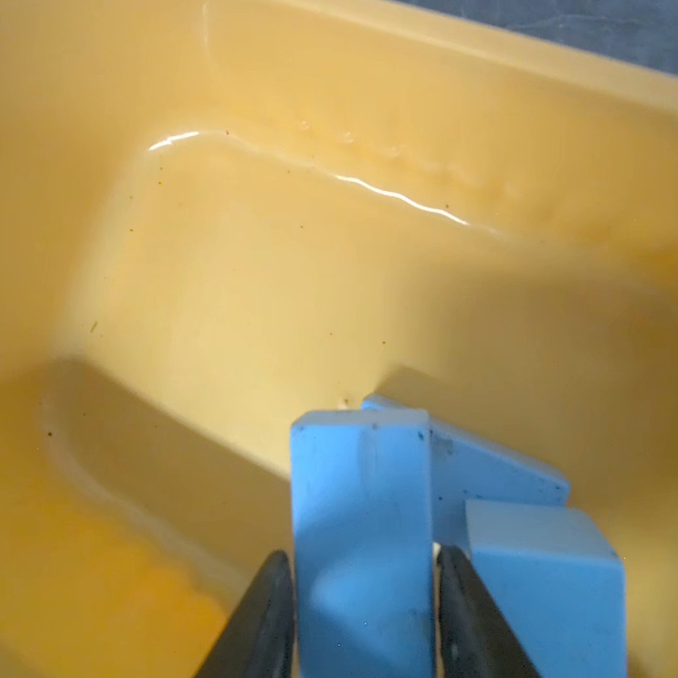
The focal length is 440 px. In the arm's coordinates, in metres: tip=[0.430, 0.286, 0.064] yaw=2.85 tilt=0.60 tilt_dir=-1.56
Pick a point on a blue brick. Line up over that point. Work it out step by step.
Blue brick: pixel (360, 486)
Going straight down, the gripper lands at: (365, 570)
Offset right in the picture ≈ 0.002 m
Offset up in the picture ≈ 0.019 m
Picture right, in the arm's axes = (cos(yaw), sin(yaw)) = (cos(2.85), sin(2.85)) = (-0.958, 0.287)
Picture up, in the arm's axes = (-sin(yaw), cos(yaw)) = (-0.287, -0.958)
Move = offset right · picture right + offset up · picture up = 0.002 · (-0.958, 0.287) + 0.019 · (-0.287, -0.958) = (-0.007, -0.018) m
New position = tip + move = (0.430, 0.286) + (-0.007, -0.018) = (0.423, 0.268) m
Distance to move = √((-0.007)² + (-0.018)²) = 0.019 m
Already lined up (within 0.02 m)? 0.019 < 0.02, so yes
